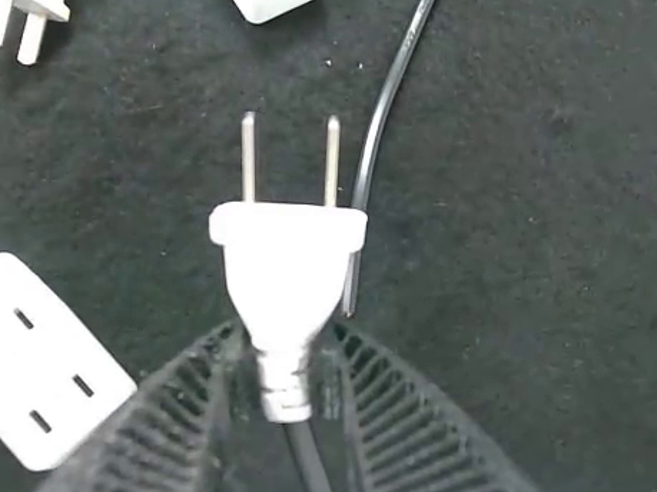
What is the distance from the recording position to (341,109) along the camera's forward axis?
0.205 m

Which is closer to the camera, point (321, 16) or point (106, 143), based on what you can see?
point (106, 143)

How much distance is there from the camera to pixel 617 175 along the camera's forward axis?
216 millimetres

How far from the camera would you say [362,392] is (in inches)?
4.06

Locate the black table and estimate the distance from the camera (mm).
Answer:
[573, 205], 211 mm

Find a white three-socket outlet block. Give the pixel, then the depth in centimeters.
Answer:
(7, 363), 15.3 centimeters

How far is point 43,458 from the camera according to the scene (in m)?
0.150

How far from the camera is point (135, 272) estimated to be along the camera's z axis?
182mm

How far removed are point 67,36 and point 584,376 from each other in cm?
18.6

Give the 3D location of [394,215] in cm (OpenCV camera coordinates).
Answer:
(2.0, -0.9, 19.9)

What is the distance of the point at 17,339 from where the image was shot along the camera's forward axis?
0.155 metres

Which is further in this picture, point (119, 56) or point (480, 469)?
point (119, 56)

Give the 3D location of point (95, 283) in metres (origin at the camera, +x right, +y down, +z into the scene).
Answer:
(-0.064, 0.010, 0.179)

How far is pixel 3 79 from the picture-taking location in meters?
0.189

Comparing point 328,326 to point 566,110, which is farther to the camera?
point 566,110

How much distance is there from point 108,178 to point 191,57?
4.5cm

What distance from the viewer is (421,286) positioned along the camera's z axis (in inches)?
7.68

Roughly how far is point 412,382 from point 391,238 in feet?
0.319

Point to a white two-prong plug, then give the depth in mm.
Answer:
[288,255], 104 mm

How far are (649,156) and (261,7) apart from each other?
0.449 feet
